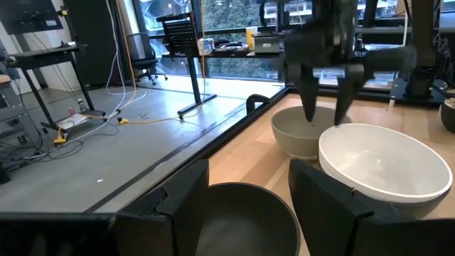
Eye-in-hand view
**Question:** If the dull grey-green bowl near [303, 148] were pushed a little toward the right edge of the frame, would it get farther from the centre?
**Answer:** yes

**Question:** If you had to point to where the dull grey-green bowl near [303, 148] isn't, would you point right or left of centre?
**Answer:** left

